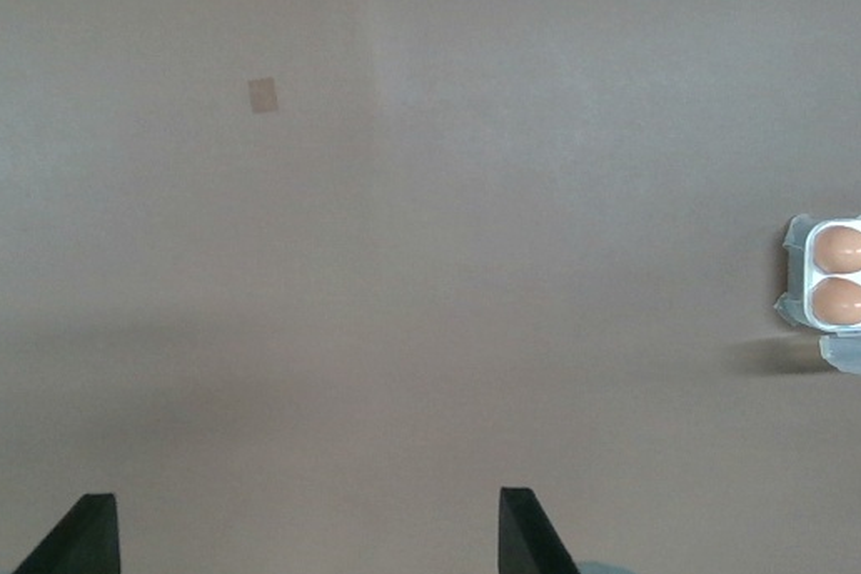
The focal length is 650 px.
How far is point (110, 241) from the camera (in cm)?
59.1
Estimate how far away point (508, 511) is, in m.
0.153
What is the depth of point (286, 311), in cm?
59.8
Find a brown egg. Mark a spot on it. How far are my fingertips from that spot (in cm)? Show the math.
Where the fingertips would meet: pixel (311, 503), depth ~ 16.4 cm
Brown egg: pixel (841, 251), depth ~ 54.5 cm
Forward = object depth - fingertip depth = 54.5 - 16.4 = 38.1 cm
Right of the fingertips ~ 42.7 cm
Down from the fingertips ~ -6.9 cm
Total distance = sqrt(forward**2 + right**2 + down**2) = sqrt(38.1**2 + 42.7**2 + (-6.9)**2) = 57.6 cm
